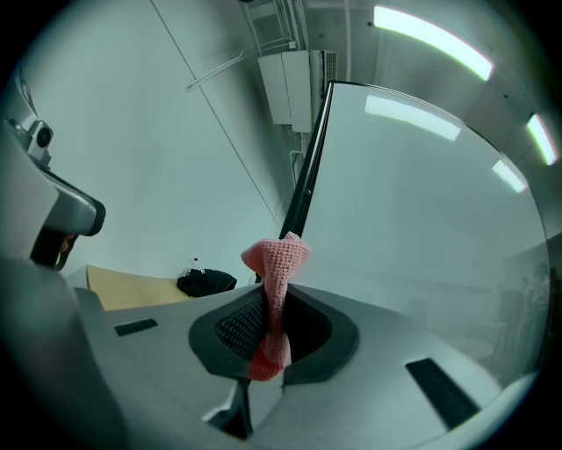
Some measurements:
Q: depth from camera for the spot at (296, 163)
No need to be exact.
A: roughly 2.1 meters
Q: What is the depth value of the cloth at (276, 263)? No need to be exact.
A: roughly 0.1 meters
Q: Less than 0.9 meters between the lens and the spot at (301, 154)?
A: no
Q: depth of the spot at (167, 253)
No need to be exact.
A: roughly 0.8 meters
Q: I need to know which is nearer the camera, the spot at (260, 213) or the spot at (386, 152).
A: the spot at (386, 152)
Q: How much distance separates the camera from the spot at (266, 225)? No need to be exact.
A: roughly 2.6 meters
Q: Distance from camera to the spot at (338, 245): does it exceed 0.2 meters?
A: no
